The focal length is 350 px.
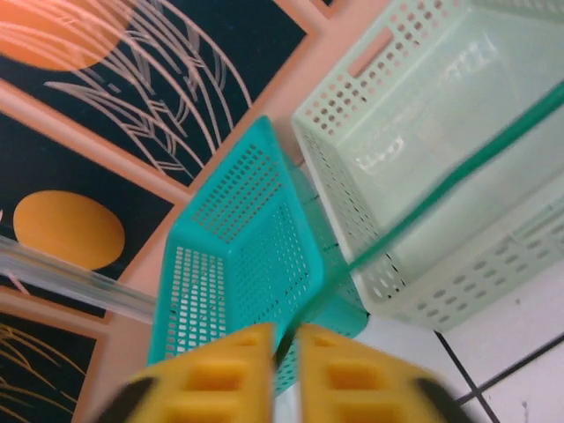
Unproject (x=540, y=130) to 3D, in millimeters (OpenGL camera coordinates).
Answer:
(207, 66, -274)

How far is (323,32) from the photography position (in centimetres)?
49.4

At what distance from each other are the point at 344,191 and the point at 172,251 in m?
0.30

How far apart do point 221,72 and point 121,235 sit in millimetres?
340

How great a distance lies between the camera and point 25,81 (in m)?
0.47

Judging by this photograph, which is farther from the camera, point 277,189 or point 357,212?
point 277,189

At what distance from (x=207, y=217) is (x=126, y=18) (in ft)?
0.98

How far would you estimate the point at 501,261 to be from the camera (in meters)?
0.21

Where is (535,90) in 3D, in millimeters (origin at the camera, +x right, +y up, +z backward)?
(218, 105, -294)

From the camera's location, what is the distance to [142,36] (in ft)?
1.51

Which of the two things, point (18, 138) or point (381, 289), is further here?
point (18, 138)

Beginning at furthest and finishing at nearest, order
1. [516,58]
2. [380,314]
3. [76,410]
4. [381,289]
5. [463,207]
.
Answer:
[76,410]
[516,58]
[463,207]
[381,289]
[380,314]

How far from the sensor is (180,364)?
0.229 feet

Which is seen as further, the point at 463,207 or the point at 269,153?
the point at 269,153

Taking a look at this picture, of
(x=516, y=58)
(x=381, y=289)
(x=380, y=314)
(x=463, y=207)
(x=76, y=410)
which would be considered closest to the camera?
(x=380, y=314)

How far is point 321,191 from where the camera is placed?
1.072ft

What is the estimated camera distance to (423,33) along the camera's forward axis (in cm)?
42.3

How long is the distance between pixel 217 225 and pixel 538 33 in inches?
18.48

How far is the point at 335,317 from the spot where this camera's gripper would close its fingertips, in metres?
0.19

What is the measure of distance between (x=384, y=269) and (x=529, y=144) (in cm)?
15.3

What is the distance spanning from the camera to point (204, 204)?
560mm

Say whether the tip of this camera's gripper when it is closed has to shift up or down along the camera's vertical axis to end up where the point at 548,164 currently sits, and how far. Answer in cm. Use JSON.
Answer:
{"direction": "up", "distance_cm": 7.1}

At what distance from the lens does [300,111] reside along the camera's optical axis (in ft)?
1.53

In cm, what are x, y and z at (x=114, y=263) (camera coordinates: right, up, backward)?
(-31.5, -9.6, -65.8)

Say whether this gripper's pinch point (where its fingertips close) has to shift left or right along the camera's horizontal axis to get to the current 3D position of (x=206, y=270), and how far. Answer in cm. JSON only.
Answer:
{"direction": "left", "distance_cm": 11.6}

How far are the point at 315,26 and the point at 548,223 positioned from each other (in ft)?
1.35

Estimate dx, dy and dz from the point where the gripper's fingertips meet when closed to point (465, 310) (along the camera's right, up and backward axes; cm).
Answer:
(12.7, -3.3, -14.6)
